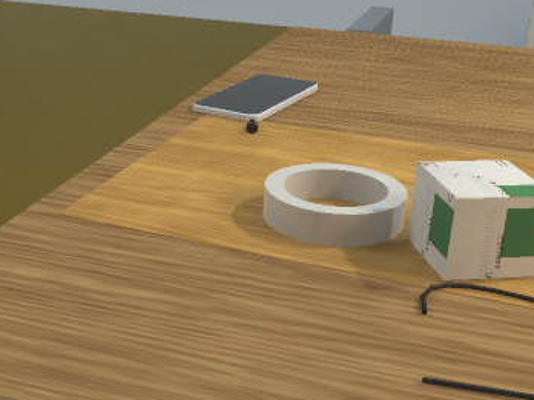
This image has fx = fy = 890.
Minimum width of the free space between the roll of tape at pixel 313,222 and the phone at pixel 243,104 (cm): 19
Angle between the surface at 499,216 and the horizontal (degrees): 90
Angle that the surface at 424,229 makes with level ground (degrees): 90
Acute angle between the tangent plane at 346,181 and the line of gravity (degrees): 0
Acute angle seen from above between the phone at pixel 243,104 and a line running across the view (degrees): 64
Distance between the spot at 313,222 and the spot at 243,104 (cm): 32
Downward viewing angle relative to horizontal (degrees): 22
